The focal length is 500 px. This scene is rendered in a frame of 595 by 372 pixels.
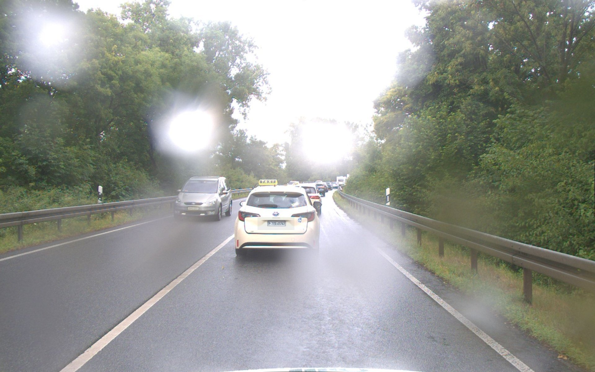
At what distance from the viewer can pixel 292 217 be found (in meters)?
9.49

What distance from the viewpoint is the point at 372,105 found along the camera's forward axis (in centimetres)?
2801

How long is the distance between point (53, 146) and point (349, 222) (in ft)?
39.1

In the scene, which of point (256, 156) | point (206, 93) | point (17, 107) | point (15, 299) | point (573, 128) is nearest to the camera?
point (15, 299)

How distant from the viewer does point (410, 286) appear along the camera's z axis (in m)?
7.58

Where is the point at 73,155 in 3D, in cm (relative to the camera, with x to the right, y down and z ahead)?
(-954, -110, 2085)

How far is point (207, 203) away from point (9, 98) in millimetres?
8919

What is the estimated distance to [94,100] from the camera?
880 inches

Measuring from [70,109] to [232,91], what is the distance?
4860 cm

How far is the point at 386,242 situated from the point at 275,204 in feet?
13.6

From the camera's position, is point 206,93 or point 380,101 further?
point 206,93

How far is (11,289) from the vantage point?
7153mm

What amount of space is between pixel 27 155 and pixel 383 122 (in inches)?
711

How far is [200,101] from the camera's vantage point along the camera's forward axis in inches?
1490

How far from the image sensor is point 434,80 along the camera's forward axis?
701 inches

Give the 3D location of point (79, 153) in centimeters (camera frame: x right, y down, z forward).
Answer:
(-947, -119, 2129)

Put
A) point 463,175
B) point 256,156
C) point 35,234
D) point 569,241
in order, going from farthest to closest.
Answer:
point 256,156 > point 463,175 > point 35,234 > point 569,241

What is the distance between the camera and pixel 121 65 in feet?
79.8

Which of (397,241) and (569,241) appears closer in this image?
(569,241)

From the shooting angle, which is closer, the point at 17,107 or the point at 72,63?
the point at 17,107

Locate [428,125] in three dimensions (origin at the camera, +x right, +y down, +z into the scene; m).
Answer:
(4.59, -2.01, 18.25)

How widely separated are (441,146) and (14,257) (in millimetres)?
14391

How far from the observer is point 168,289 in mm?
7236
